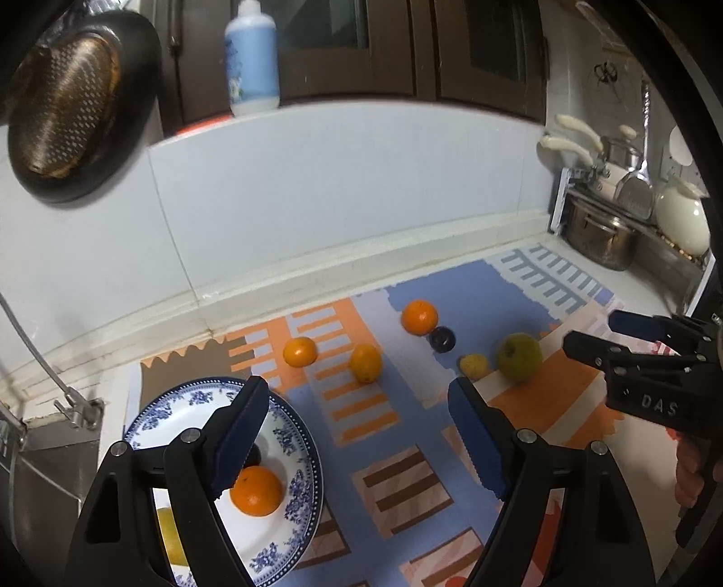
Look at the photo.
The camera sees point x=434, y=393 at a depth of 24.8 cm.
The camera sees point x=245, y=270 at a depth of 32.4 cm.
The camera sees point x=225, y=109 at a depth of 24.8 cm.
The camera sees point x=351, y=528 at a depth of 15.5 cm.
The camera sees point x=155, y=476 at a depth of 5.4 cm.
